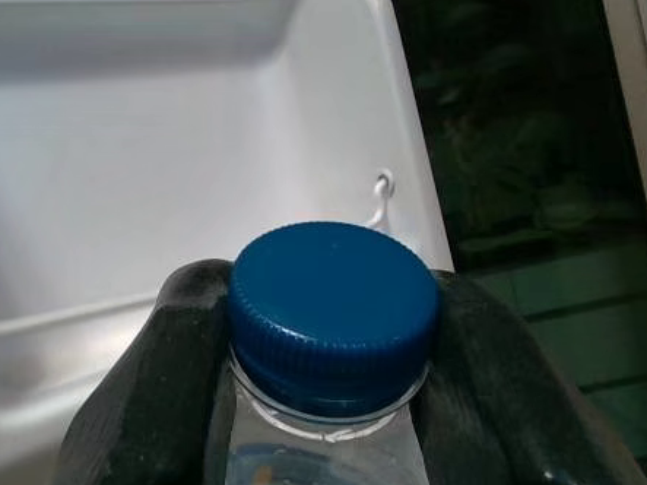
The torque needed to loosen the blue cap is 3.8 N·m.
What's the length of the vector from the point at (244, 168) to the point at (489, 373), in meters? Round it. 0.23
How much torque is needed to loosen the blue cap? Loosening the blue cap takes 3.8 N·m of torque.
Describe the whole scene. Two dark gripper fingers hold a clear plastic bottle with a blue screw cap. Behind it is a pale, smooth surface with raised edges and a small hole near one side, with a white cord-like piece at the hole. To the right is a dark green area with some straight lines across it.
How far away from the viewer does the blue cap at (335, 313) sit, in meters? Round it. 0.07
How far is it from the point at (82, 0) over to the blue cap at (335, 313), in meters? Round it. 0.21
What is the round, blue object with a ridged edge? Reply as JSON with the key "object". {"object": "bottle cap"}
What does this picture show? A clear plastic bottle with a blue cap is held between two dark gripper fingers in front of a pale, smooth surface.
Calculate the distance from the point at (94, 130) to the point at (380, 418). Answer in meters. Round it. 0.21
